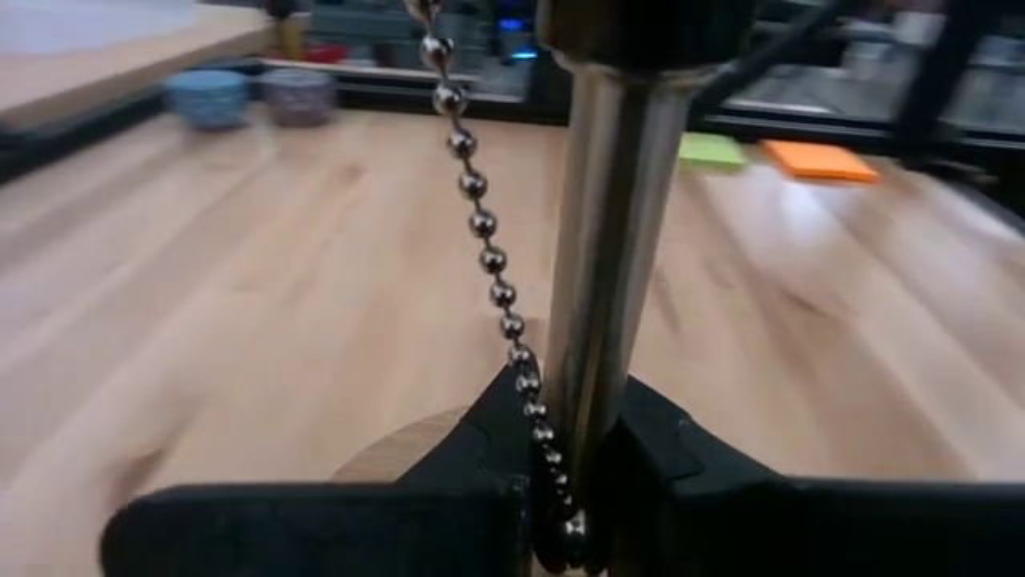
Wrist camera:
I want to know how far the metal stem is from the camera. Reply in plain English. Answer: Its depth is about 52 mm.
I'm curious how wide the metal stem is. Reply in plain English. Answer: Close to 11 mm.
